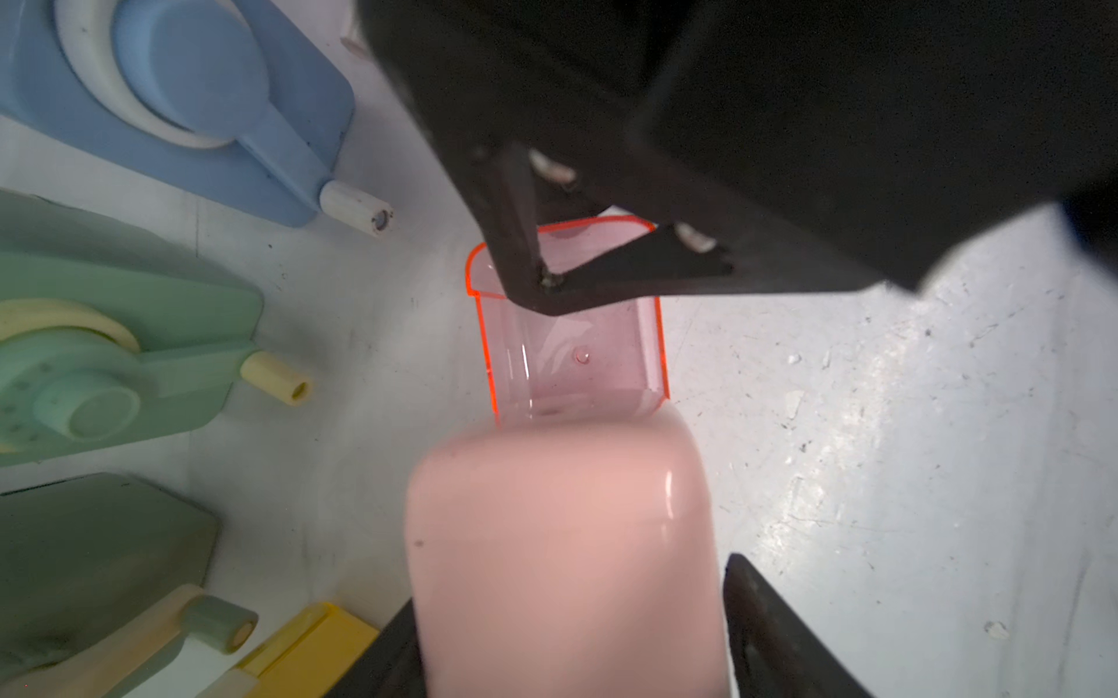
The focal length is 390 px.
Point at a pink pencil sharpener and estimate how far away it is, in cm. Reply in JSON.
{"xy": [563, 556], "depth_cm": 5.5}
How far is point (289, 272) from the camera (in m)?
0.143
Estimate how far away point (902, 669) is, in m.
0.128
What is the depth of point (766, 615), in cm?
7.3
